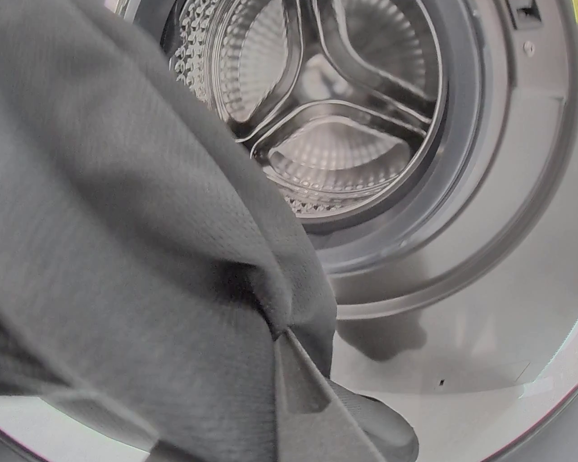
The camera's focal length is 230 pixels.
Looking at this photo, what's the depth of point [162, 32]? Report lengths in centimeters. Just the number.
17.0

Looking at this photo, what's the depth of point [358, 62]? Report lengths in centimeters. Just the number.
32.6

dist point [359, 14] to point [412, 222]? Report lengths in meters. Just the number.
0.366

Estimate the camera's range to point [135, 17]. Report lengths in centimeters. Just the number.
12.7

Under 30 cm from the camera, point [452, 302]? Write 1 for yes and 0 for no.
1

